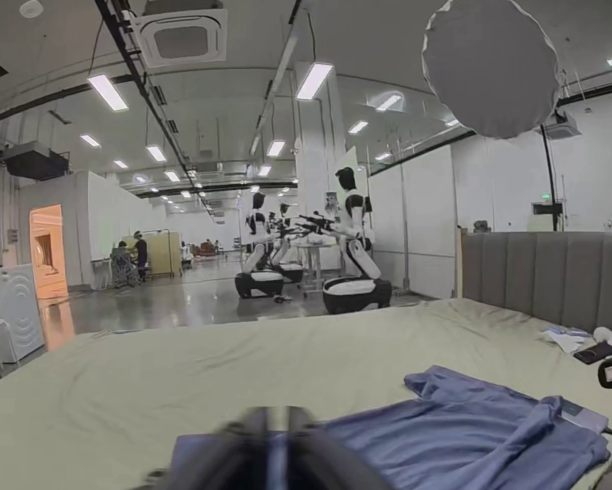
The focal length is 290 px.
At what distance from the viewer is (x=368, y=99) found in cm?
802.6

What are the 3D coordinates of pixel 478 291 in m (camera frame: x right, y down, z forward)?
(0.889, 0.207, 1.296)

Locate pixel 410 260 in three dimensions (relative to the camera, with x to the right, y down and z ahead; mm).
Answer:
(1425, 177, 3775)

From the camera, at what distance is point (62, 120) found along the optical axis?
6.06 metres

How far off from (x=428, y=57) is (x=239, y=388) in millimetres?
1895

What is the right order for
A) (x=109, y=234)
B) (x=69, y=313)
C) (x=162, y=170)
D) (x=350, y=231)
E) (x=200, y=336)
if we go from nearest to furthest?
(x=200, y=336) < (x=350, y=231) < (x=69, y=313) < (x=109, y=234) < (x=162, y=170)

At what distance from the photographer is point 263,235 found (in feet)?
13.59

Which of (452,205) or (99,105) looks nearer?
(452,205)

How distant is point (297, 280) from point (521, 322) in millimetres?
4653

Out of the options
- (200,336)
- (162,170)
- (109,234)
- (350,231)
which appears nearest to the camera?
(200,336)

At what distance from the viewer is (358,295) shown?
9.167 ft

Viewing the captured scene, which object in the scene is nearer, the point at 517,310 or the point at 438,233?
the point at 517,310

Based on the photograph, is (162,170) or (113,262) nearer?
(113,262)

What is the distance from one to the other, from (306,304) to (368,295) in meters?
1.08

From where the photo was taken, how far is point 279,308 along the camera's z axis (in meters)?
3.47

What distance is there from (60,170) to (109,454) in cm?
806.3

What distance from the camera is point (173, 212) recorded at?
8.00 metres

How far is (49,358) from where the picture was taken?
2.230 feet

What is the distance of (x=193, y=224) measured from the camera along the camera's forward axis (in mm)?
8142

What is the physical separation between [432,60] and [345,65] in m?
6.22

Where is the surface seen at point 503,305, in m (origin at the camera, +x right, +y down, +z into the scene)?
(0.925, 0.241, 1.120)

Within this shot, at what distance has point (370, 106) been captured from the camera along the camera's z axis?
323.23 inches

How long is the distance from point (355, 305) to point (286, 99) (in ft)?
20.73
